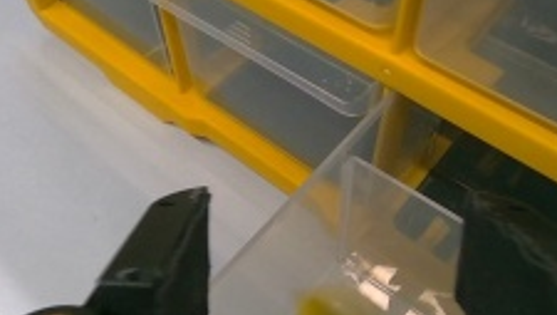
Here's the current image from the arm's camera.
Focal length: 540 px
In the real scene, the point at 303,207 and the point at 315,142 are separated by 78 mm, point to point.
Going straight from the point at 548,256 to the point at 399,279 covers 173 mm.
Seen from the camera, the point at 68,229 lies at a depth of 272 mm.
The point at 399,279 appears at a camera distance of 246 mm.
